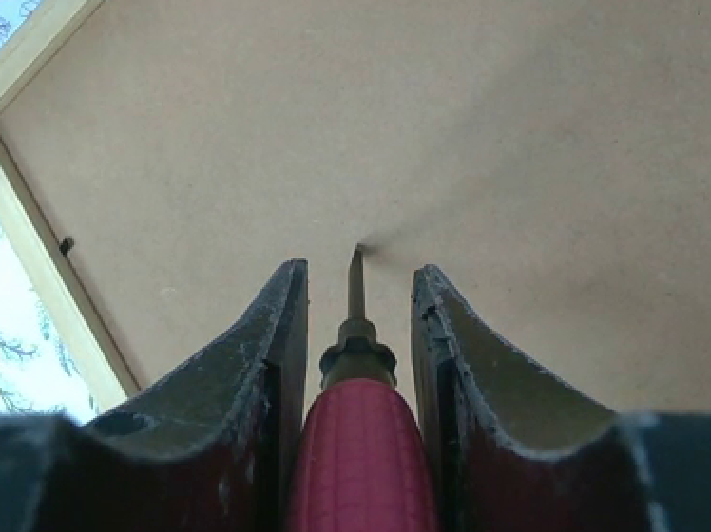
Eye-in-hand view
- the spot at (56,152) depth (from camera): 288 mm
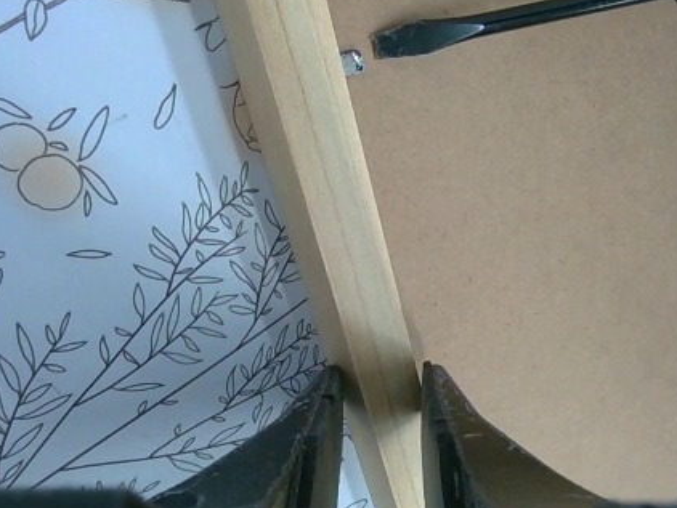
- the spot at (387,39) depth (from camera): 131 mm
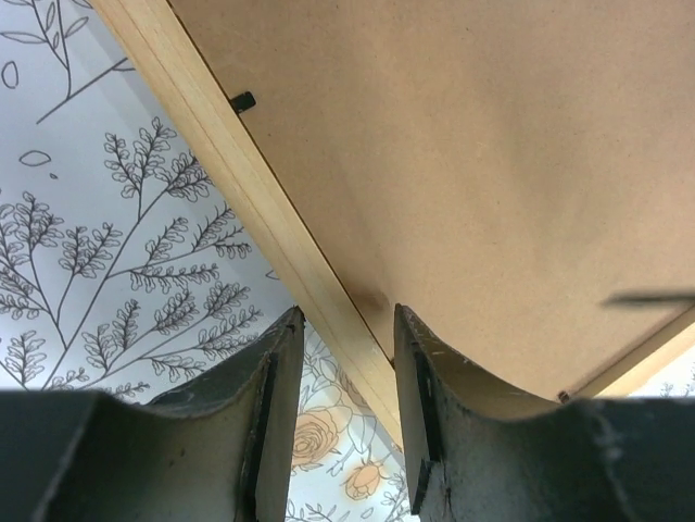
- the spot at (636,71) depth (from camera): 158 mm
